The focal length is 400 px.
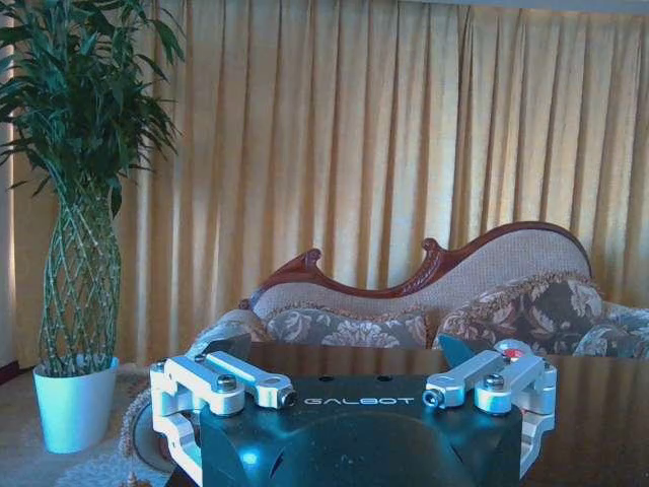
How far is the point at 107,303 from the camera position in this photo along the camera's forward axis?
179.7cm

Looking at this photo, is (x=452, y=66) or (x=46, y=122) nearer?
(x=46, y=122)

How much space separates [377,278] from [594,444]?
2.018 metres

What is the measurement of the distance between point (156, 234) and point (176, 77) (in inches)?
37.12

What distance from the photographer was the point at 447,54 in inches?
93.20

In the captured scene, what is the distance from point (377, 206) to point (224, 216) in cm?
93.1

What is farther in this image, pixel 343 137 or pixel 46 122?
pixel 343 137

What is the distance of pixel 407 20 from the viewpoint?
2.364 meters

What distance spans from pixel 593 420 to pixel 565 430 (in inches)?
2.26

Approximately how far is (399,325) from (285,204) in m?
1.089

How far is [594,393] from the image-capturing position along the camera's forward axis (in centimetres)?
59.0

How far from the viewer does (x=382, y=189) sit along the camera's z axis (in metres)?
2.424

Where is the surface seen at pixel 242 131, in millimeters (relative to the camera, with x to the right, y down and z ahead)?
(-503, -694, 2389)

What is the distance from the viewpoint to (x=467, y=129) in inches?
95.88

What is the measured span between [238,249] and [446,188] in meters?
1.308

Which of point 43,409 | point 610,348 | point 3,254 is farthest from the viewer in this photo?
point 3,254

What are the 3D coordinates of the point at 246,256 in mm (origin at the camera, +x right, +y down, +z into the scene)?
(-490, 54, 2448)

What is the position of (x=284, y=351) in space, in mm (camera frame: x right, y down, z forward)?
(-75, 185, 709)

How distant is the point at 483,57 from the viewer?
241.0 cm

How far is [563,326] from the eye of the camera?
5.360ft

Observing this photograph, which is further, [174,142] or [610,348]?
[174,142]

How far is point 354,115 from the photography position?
239.4cm

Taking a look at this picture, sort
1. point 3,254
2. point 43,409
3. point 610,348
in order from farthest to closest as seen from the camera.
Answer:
point 3,254
point 43,409
point 610,348
